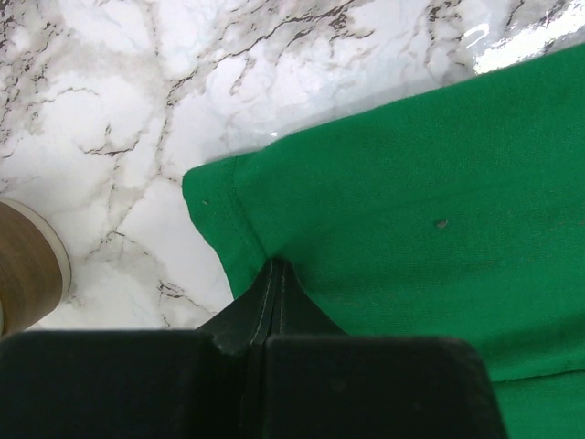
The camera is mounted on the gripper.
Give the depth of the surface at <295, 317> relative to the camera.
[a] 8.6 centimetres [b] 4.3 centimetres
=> a
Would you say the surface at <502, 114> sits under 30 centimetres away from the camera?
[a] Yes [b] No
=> a
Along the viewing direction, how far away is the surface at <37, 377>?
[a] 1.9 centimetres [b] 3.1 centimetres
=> b
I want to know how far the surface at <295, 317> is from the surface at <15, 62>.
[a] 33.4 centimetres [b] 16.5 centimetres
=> b
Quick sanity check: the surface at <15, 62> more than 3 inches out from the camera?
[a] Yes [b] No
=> a
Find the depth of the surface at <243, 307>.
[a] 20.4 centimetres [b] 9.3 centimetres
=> b
